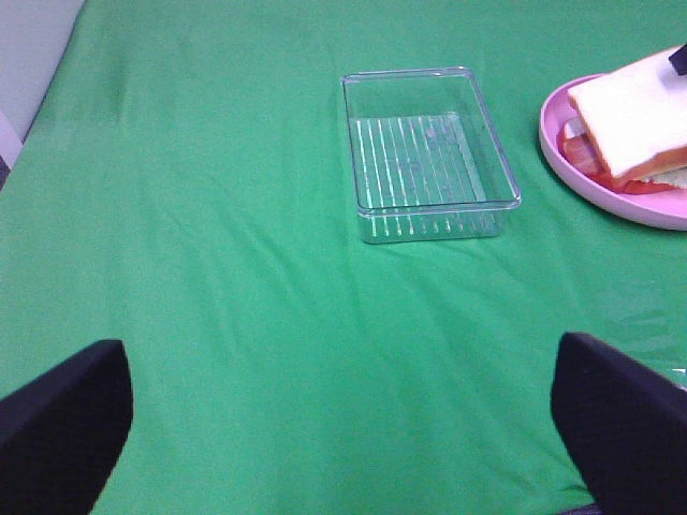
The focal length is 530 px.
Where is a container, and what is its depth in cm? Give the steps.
Location: (433, 177)
Endpoints: (352, 163), (500, 145)
Span in pixels = √((500 - 352)² + (163 - 145)²) = 149 px
Actual span ≈ 14.1 cm
Depth = focal length × actual span / span in pixels = 530 × 14.1 / 149 = 50.2 cm
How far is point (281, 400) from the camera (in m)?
0.37
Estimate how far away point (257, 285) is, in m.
0.43
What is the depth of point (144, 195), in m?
0.50
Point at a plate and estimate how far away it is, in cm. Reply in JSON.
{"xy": [661, 209], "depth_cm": 47.8}
